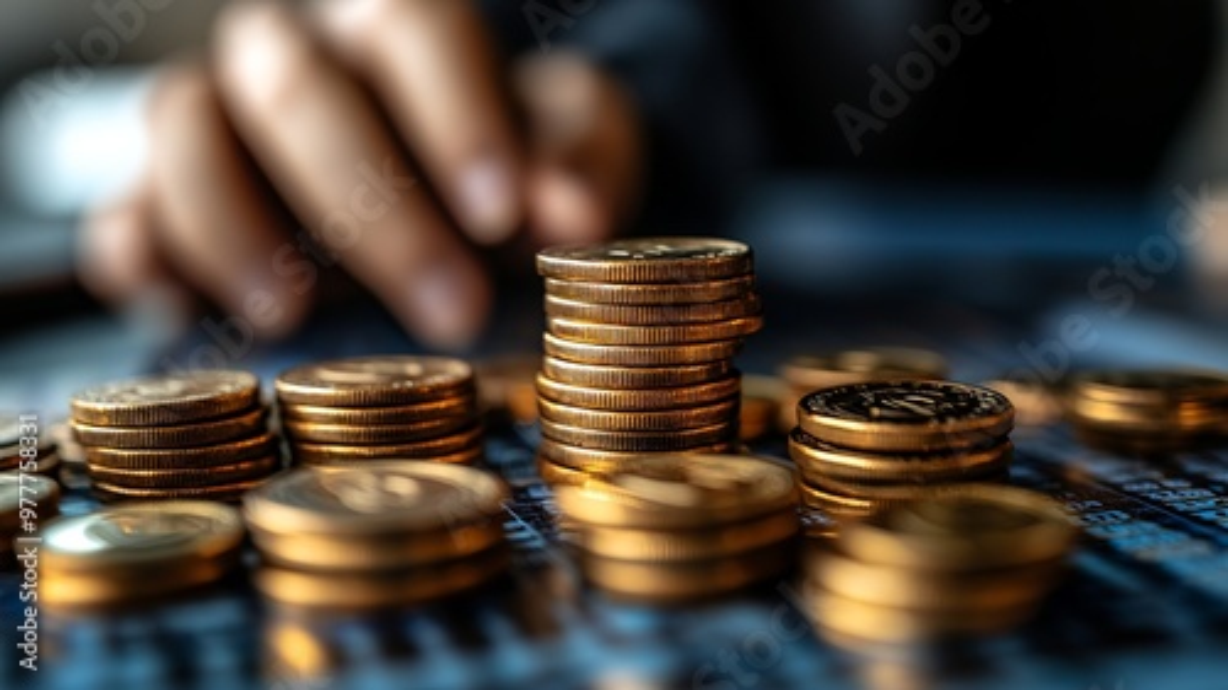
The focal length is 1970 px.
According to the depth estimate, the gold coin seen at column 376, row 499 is 194 millimetres from the camera.
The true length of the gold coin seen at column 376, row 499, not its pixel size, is 26 millimetres.
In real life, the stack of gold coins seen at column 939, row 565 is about 25 millimetres long.
